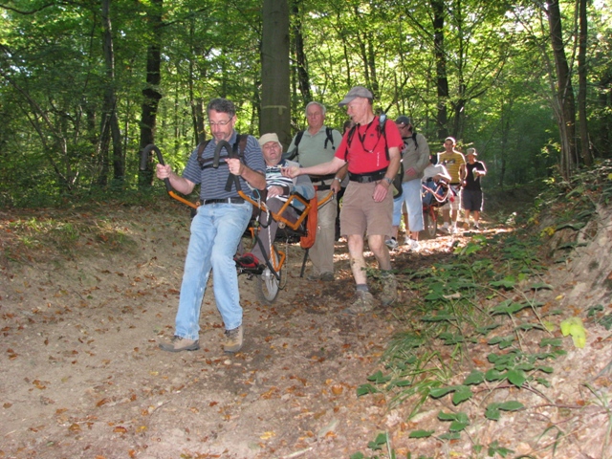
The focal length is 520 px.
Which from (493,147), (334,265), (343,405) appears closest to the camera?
(343,405)

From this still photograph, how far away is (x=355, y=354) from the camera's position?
473 centimetres

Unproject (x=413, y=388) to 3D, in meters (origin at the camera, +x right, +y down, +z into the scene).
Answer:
(0.75, 1.11, 3.64)

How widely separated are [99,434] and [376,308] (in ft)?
11.1

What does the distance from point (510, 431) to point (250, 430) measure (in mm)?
1674

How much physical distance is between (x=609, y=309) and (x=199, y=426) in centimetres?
287

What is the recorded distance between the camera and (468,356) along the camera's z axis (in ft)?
12.7

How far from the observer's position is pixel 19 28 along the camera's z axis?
10.1 metres

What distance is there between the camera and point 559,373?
3.17 m

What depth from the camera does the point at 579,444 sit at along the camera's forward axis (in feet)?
8.66

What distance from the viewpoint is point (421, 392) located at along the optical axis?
357 cm

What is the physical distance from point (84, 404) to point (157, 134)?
22.3 metres

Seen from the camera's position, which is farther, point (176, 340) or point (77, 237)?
point (77, 237)

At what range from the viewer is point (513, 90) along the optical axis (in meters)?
17.2

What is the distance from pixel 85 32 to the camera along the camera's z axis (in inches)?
468

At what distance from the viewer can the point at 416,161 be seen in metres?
9.50

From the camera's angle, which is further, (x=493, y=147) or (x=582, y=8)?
(x=493, y=147)

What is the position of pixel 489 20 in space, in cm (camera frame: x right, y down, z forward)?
(523, -597, 1487)

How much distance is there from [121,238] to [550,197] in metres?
6.19

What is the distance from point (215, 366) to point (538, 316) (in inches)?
105

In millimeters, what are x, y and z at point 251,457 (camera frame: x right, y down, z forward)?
(-339, 1432, 3270)

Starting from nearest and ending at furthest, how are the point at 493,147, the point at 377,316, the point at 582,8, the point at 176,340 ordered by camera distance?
1. the point at 176,340
2. the point at 377,316
3. the point at 582,8
4. the point at 493,147

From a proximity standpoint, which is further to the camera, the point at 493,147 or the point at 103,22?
the point at 493,147
